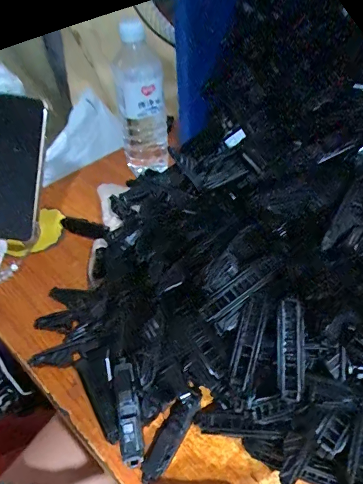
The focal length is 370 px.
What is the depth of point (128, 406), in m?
0.30
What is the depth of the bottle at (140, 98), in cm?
54.3
